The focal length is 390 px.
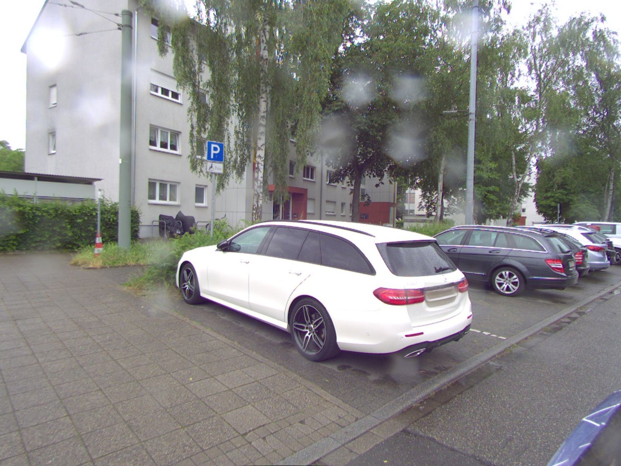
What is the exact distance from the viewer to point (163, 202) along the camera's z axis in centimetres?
1971

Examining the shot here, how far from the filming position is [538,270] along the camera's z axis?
8300mm

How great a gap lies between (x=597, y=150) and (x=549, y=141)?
5869 mm

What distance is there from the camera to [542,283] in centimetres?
829

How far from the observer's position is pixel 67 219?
38.9 ft

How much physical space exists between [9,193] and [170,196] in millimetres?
9077

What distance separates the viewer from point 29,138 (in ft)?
74.7

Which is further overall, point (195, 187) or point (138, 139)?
point (195, 187)

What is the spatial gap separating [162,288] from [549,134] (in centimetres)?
3181

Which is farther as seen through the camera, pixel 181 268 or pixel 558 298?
pixel 558 298

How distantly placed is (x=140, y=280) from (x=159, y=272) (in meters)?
0.39

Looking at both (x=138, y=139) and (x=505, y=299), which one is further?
(x=138, y=139)

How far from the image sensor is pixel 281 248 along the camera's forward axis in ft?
15.7

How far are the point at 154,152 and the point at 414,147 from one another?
15.1 meters

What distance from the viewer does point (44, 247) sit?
11.5 meters

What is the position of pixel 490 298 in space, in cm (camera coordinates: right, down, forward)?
(362, 127, 804)

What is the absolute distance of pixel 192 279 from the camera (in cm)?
627

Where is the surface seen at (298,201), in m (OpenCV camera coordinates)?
(-0.83, -2.00, 25.35)

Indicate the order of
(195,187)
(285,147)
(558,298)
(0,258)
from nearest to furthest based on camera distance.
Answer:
1. (558,298)
2. (0,258)
3. (285,147)
4. (195,187)

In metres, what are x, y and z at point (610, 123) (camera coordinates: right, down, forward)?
(22.18, -7.82, 30.01)

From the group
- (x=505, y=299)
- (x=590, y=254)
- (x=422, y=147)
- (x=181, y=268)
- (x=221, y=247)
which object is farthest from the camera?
(x=422, y=147)

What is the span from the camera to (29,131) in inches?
895

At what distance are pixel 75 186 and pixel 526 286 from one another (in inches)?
543
